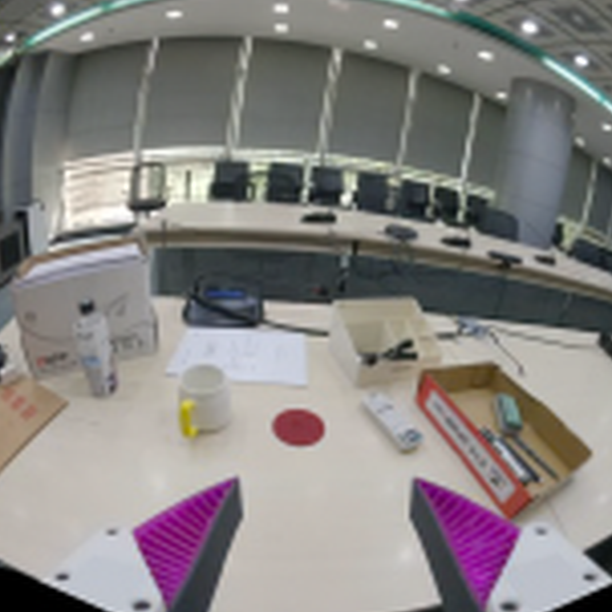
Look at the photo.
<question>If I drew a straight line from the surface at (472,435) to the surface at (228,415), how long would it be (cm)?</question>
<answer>41.8 centimetres.</answer>
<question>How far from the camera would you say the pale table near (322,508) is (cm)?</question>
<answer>43.8 centimetres.</answer>
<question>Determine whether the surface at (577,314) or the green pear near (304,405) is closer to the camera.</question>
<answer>Not visible.</answer>
